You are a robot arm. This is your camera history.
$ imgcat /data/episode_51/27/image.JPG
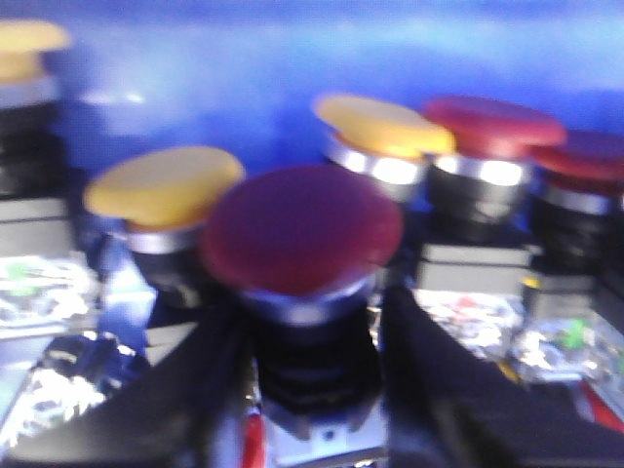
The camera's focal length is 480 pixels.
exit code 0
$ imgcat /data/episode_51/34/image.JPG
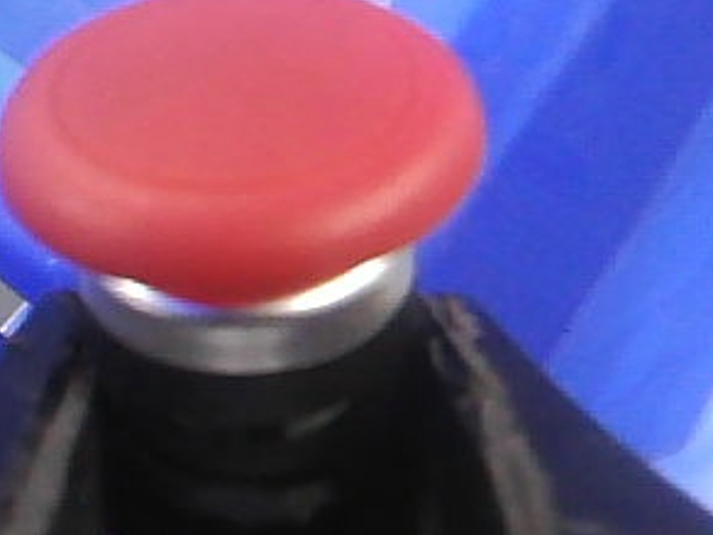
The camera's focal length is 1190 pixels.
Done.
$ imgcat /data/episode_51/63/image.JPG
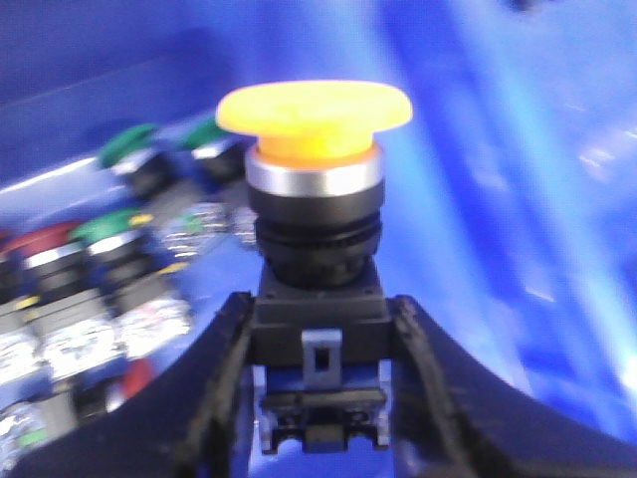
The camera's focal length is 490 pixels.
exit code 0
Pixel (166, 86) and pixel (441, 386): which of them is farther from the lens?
pixel (166, 86)

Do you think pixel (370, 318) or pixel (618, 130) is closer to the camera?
pixel (370, 318)

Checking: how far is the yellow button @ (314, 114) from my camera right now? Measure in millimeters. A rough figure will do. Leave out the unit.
90

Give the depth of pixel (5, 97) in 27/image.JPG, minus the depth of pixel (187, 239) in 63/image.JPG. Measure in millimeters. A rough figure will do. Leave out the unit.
-136

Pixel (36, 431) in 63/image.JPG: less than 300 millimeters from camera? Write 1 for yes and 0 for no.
1

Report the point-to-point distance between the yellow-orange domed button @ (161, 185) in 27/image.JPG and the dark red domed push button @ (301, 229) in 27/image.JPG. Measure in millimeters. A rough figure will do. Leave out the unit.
43

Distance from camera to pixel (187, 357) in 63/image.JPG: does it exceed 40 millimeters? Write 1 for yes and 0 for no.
1

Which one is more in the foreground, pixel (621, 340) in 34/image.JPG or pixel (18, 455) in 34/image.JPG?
pixel (18, 455) in 34/image.JPG

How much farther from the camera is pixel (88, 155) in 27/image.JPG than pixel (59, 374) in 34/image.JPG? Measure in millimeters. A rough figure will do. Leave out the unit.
46

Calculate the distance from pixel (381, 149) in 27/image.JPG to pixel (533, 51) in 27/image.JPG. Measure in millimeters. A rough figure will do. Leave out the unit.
68

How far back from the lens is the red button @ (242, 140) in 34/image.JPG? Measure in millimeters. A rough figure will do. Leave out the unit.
90

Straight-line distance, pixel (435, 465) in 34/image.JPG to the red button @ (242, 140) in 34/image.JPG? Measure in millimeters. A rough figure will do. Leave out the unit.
33

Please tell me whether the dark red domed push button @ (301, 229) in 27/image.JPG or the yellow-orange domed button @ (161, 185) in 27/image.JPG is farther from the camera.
yellow-orange domed button

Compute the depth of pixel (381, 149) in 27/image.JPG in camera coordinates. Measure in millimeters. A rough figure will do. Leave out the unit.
126

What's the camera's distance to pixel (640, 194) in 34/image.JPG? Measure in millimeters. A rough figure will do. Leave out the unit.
403

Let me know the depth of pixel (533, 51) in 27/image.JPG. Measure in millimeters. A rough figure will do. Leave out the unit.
153

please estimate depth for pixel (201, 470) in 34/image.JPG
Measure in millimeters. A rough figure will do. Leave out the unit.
104

